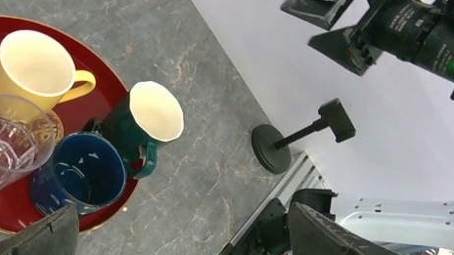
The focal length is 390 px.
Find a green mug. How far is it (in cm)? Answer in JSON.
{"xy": [145, 120], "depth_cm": 46.8}
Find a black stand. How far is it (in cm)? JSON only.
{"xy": [269, 144], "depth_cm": 81.1}
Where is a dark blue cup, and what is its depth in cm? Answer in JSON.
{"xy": [84, 174], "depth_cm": 49.2}
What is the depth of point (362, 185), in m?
0.880
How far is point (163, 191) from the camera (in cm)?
59.2
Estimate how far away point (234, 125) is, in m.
0.776
